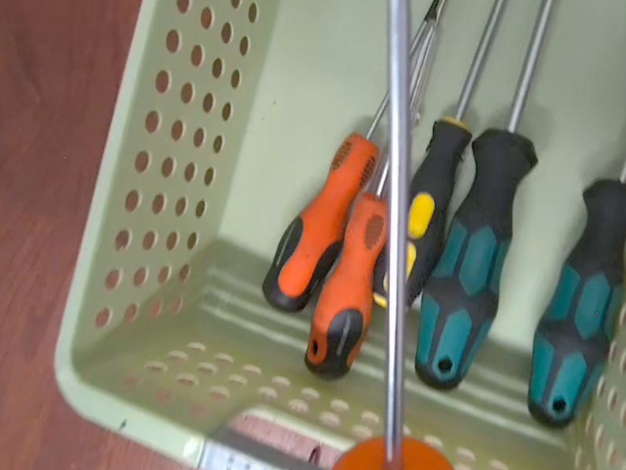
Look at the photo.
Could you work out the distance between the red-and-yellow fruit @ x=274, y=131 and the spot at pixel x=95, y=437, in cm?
I can't spot any red-and-yellow fruit.
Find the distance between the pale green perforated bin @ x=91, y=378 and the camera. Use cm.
roughly 22 cm
